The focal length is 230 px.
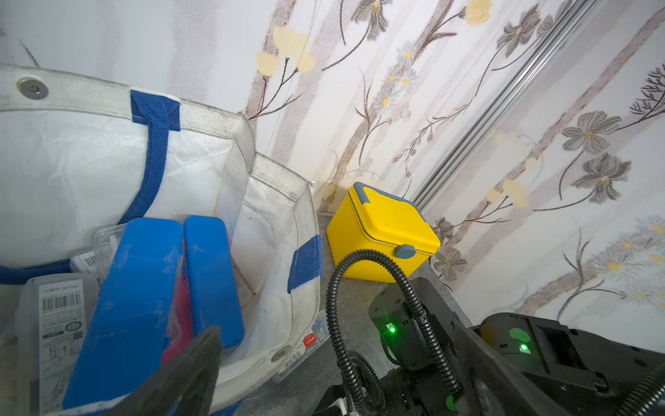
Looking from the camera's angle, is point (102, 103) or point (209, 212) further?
point (209, 212)

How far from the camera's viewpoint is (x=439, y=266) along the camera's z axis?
0.792m

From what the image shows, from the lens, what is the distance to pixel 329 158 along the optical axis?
585 millimetres

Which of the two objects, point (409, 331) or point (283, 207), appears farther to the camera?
point (283, 207)

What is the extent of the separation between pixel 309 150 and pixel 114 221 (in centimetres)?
36.7

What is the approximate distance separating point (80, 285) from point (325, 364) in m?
0.300

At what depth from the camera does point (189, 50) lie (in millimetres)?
350

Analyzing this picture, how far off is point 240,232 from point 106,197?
138 mm

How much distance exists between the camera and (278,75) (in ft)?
1.384

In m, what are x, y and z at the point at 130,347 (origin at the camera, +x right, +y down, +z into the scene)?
(-0.158, 0.101, 0.176)

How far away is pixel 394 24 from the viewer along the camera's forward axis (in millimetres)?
453

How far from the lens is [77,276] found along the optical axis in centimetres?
21.2

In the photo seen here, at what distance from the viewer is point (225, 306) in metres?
0.256

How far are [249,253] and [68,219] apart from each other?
0.584 feet

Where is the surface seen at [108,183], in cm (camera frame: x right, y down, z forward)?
(-23.8, -2.2, 24.0)

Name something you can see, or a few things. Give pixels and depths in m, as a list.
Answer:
- yellow lidded box (381,237): 0.441 m
- white canvas bag (72,162): 0.213 m

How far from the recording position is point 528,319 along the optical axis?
0.219 metres
